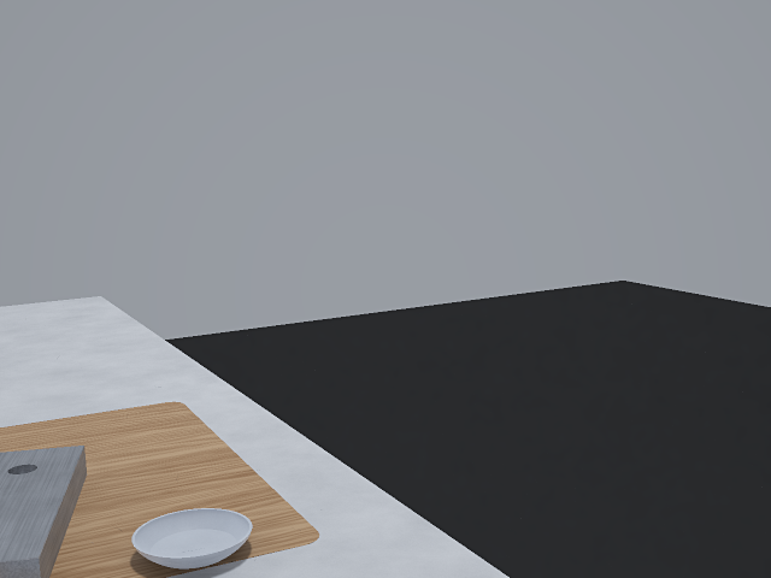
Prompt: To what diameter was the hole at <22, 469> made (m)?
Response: 0.018 metres

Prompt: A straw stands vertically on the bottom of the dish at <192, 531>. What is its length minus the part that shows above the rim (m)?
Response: 0.009 metres

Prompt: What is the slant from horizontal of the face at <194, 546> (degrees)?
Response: 0 deg

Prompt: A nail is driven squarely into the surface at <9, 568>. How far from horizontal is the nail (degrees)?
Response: 0 deg

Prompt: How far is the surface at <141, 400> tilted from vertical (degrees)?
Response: 90 deg

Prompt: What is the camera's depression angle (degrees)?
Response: 10 deg

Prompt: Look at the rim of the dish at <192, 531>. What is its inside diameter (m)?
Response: 0.065 metres

